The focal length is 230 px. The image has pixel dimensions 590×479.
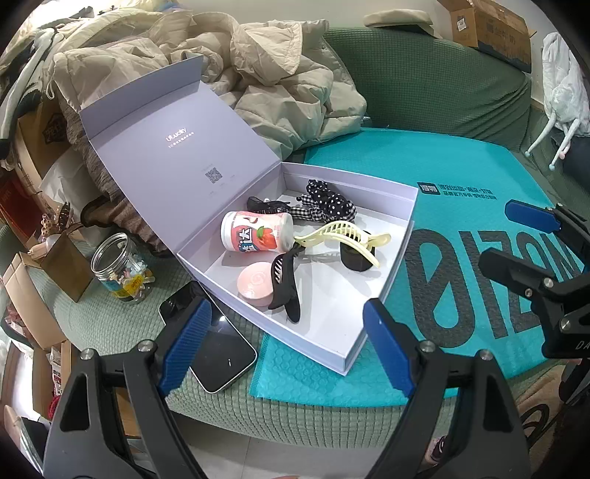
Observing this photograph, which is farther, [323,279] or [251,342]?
[323,279]

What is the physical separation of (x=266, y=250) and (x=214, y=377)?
0.174 m

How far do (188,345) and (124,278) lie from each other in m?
0.245

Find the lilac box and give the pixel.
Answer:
(383, 294)

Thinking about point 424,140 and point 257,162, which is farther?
point 424,140

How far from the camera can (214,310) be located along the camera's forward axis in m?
0.245

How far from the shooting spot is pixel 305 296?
0.242 meters

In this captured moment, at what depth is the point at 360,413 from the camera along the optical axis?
152 mm

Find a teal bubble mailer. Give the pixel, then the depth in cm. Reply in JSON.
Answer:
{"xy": [460, 177], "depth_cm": 36.3}

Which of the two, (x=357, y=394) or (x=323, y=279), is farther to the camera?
(x=323, y=279)

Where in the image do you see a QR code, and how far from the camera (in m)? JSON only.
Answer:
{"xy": [214, 175], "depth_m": 0.297}

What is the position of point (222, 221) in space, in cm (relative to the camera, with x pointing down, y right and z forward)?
(-1.9, -8.3, 27.9)

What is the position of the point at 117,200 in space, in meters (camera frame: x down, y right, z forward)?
(-0.068, -0.317, 0.332)

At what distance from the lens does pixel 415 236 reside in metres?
0.280

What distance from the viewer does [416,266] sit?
247 millimetres

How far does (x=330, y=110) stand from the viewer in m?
0.495

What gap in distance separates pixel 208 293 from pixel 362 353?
19.2cm

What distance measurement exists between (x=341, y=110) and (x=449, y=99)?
1.239ft

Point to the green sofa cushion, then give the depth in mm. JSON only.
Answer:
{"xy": [147, 290], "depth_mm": 284}

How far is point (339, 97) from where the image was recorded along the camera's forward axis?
1.609 ft

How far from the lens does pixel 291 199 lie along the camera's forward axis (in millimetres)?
374
